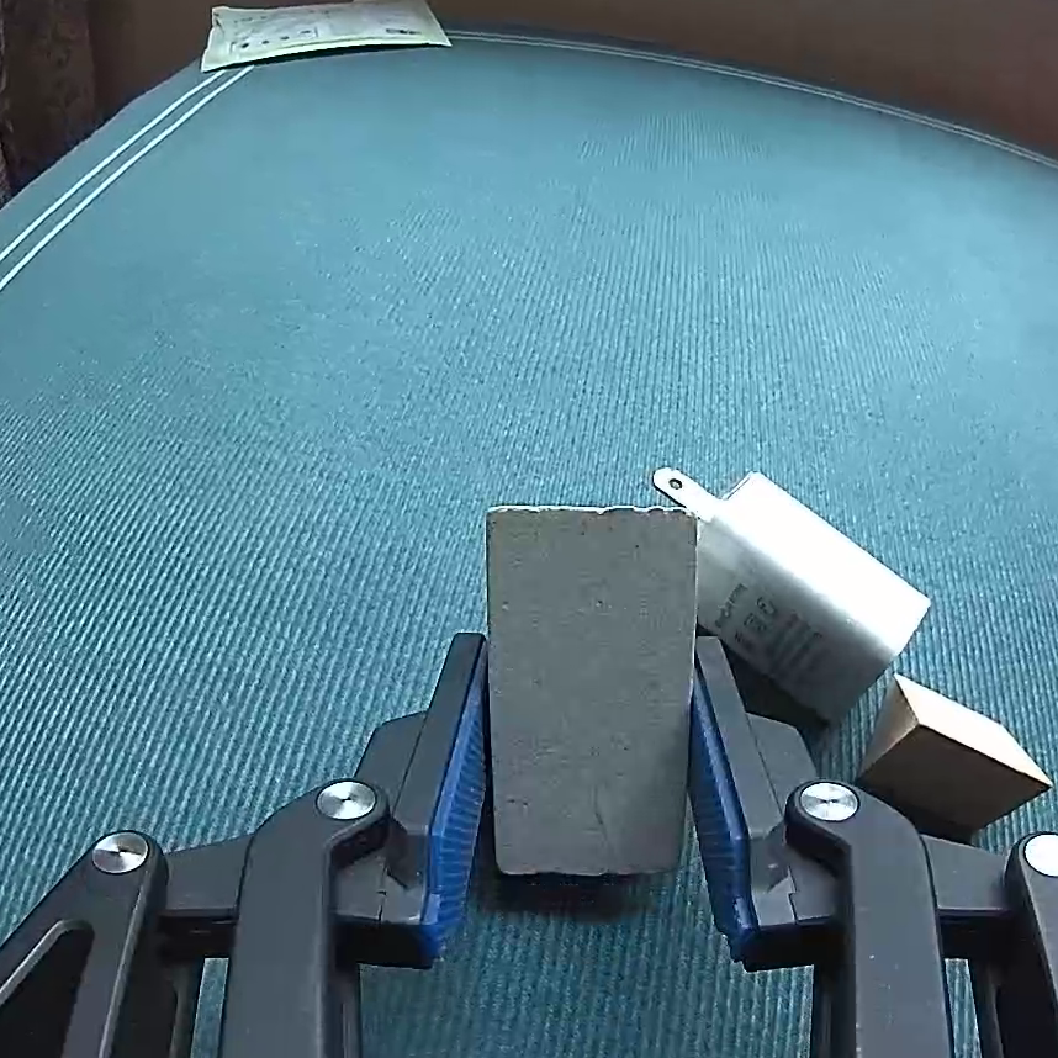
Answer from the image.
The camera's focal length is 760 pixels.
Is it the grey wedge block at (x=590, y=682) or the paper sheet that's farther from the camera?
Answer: The paper sheet is further away.
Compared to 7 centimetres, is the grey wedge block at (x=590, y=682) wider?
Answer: no
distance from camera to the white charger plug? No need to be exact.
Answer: Depth: 13 centimetres.
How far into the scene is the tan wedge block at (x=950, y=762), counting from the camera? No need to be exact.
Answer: Approximately 11 centimetres.
